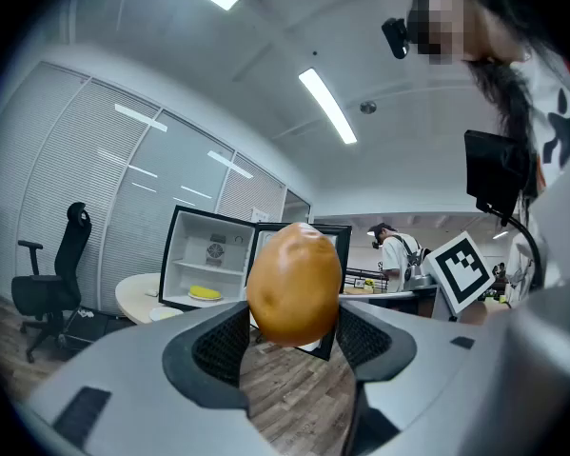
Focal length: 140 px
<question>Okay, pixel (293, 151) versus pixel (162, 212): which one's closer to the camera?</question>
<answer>pixel (162, 212)</answer>
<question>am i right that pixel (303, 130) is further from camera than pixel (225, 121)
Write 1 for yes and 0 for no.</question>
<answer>1</answer>
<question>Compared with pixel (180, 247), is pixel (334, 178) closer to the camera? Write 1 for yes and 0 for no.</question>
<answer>0</answer>
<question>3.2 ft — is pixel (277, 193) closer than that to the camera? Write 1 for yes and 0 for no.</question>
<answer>0</answer>
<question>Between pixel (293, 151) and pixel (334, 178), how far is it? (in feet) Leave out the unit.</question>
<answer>3.5</answer>
